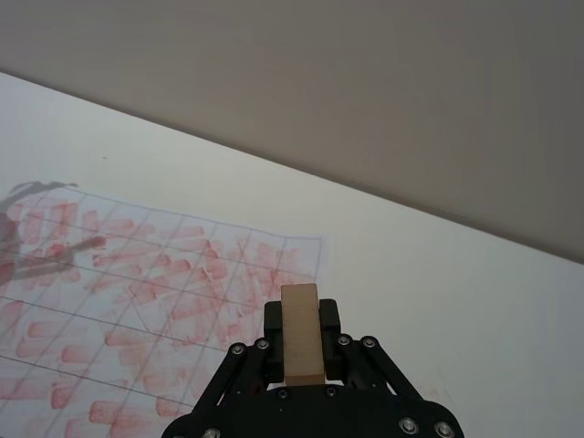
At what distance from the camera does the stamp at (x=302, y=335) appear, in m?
0.151
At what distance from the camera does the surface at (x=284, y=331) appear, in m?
0.153
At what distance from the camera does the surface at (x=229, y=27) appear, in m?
0.336
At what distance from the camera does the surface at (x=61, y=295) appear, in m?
0.268
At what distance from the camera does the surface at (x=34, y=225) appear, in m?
0.309
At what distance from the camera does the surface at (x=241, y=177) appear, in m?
0.371
